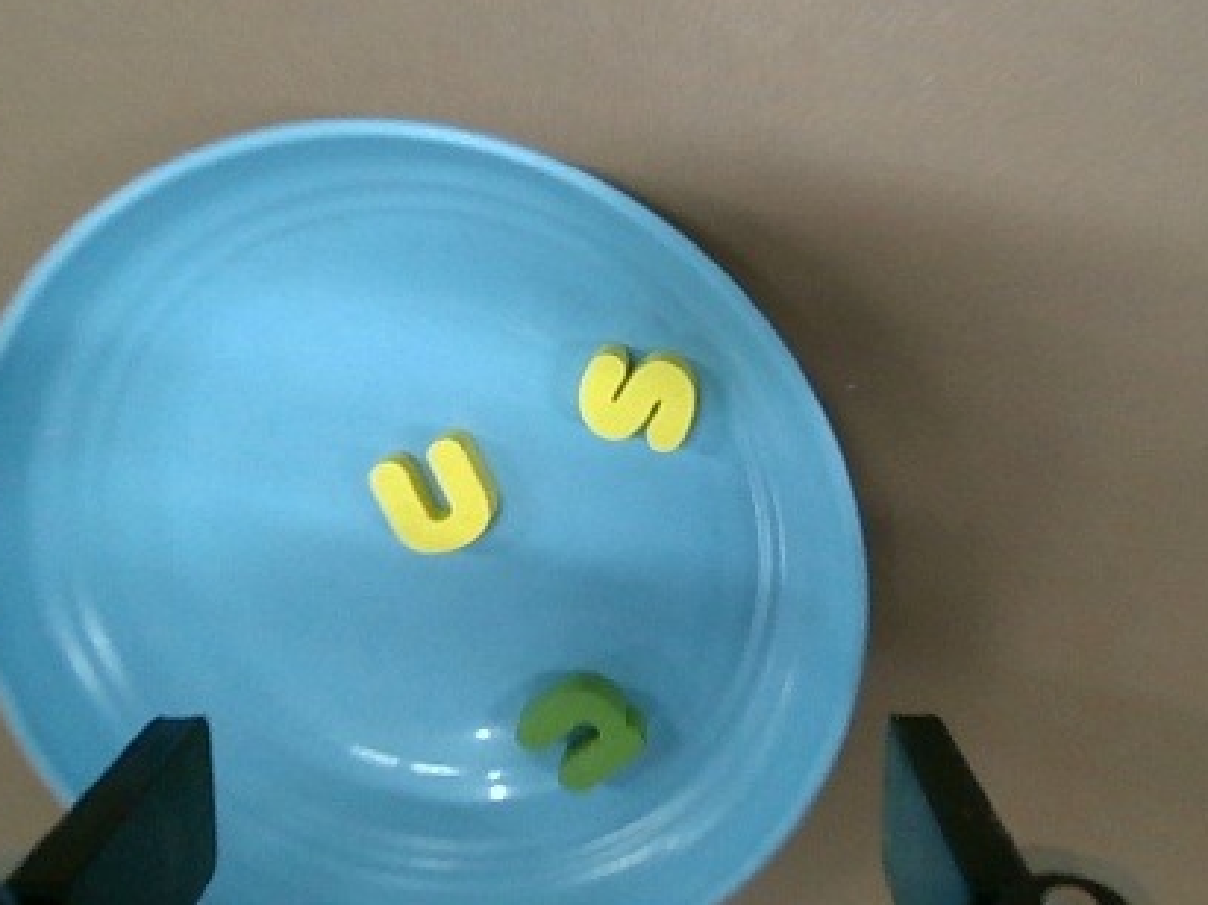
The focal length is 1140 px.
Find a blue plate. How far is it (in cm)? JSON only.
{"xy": [201, 418], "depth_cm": 25.3}
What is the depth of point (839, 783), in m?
0.264
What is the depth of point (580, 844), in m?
0.261
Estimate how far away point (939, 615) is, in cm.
25.1
